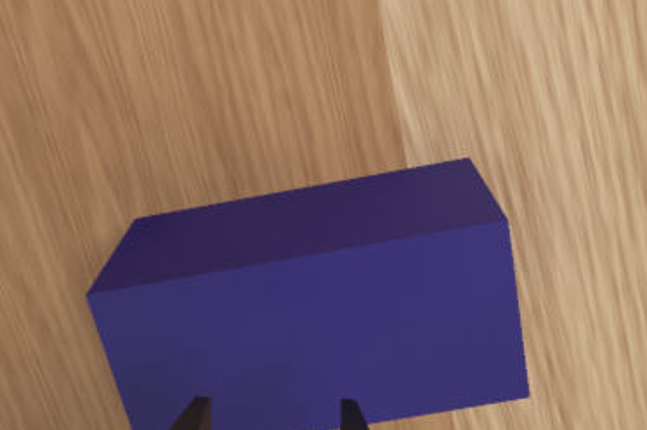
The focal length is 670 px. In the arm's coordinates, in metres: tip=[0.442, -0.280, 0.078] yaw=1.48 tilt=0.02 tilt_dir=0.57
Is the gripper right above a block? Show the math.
Block: at (316, 307)
Where the gripper would land: (286, 316)
Error right in the image ≈ 0.008 m
Error up in the image ≈ 0.003 m
Image right, in the arm's axes = (cos(yaw), sin(yaw)) = (cos(1.48), sin(1.48)) = (0.091, 0.996)
Image up, in the arm's axes = (-sin(yaw), cos(yaw)) = (-0.996, 0.091)
Move = error right × image right + error up × image up = 0.008 × (0.091, 0.996) + 0.003 × (-0.996, 0.091) = (-0.002, 0.008) m
Goal = tip + move = (0.442, -0.280) + (-0.002, 0.008) = (0.440, -0.272) m
Length of the move = √((-0.002)² + 0.008²) = 0.008 m
Lined up (within 0.02 m)? 0.008 < 0.02, so yes
